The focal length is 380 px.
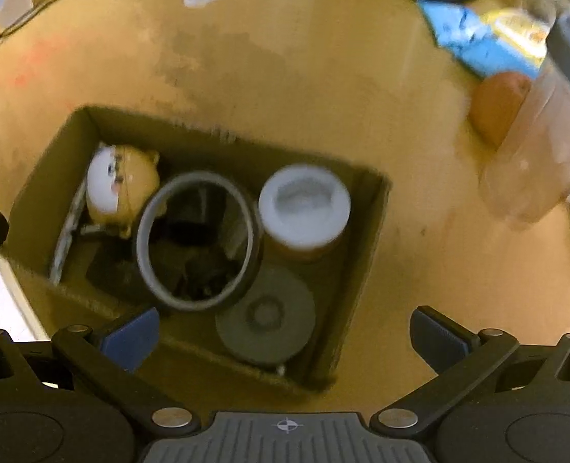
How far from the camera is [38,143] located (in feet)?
1.095

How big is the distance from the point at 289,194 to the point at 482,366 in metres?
0.174

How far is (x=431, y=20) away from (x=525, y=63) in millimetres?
139

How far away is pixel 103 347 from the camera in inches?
3.53

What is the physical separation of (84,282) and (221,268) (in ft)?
0.387

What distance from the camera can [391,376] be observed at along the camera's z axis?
24.4 cm

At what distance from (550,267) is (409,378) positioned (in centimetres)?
16.5

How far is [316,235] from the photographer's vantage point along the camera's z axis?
8.65 inches

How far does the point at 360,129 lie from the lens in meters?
0.341

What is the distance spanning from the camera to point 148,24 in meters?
0.423

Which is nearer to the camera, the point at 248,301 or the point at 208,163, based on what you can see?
the point at 248,301

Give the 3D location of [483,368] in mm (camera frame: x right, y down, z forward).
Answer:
(42, 30, 71)

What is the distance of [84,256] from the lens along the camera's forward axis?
0.273m

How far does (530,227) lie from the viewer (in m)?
0.293

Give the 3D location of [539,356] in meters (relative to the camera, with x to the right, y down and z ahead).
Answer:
(0.061, 0.031, 0.075)

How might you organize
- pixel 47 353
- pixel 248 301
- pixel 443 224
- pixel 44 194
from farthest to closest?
pixel 443 224 > pixel 44 194 > pixel 248 301 > pixel 47 353

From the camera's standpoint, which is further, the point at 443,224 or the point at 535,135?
the point at 443,224

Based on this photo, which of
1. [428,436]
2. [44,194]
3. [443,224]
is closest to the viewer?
[428,436]

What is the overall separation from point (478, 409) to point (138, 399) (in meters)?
0.060

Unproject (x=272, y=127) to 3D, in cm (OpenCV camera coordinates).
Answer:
(-1.1, -9.3, 33.9)

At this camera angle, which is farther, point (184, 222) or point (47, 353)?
point (184, 222)

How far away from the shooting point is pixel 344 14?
17.00 inches

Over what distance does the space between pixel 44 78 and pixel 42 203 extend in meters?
0.252
